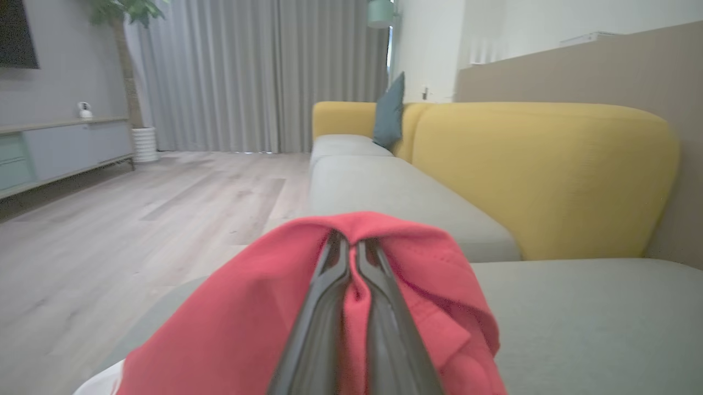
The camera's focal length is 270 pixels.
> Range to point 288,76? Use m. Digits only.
3.432
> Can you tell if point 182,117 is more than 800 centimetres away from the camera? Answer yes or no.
No
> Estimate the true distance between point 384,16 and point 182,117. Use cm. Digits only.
280.1
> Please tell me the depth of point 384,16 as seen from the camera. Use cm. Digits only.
298.5
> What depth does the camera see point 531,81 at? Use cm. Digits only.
113.8
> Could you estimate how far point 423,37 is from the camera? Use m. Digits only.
2.313
